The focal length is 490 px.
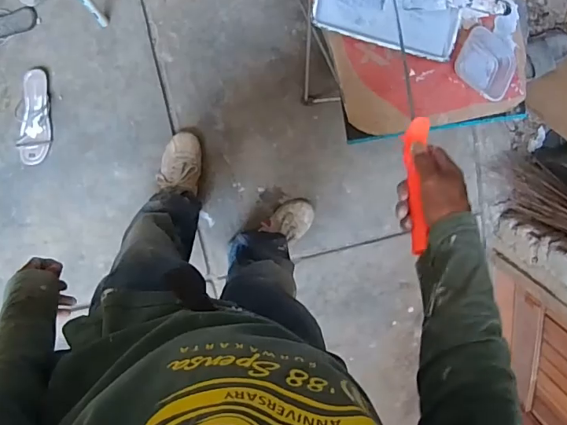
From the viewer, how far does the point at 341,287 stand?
1.405 meters

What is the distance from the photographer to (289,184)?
1280 mm

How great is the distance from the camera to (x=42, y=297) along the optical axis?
519 millimetres

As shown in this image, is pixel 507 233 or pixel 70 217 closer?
pixel 70 217

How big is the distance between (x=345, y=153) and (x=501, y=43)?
561 mm

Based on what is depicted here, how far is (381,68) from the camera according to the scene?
827 millimetres

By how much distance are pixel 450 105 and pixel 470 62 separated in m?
0.092

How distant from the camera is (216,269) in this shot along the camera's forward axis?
1.311 m

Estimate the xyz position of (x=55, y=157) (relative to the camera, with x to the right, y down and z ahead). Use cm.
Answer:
(-59.2, -15.0, 116.6)

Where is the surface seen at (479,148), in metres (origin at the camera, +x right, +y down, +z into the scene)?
(0.585, -0.194, 1.354)

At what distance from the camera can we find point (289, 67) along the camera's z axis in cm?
119.7

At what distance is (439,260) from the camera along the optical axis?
482 mm

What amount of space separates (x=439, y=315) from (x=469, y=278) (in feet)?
0.154

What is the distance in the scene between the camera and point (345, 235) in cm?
135.7

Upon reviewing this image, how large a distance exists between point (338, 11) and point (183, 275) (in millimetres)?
524

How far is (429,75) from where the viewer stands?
83.5 centimetres

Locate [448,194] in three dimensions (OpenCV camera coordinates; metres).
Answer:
(0.169, -0.020, 0.478)

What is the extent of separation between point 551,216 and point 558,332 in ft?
1.184

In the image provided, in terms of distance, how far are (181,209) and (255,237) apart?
20.4 centimetres
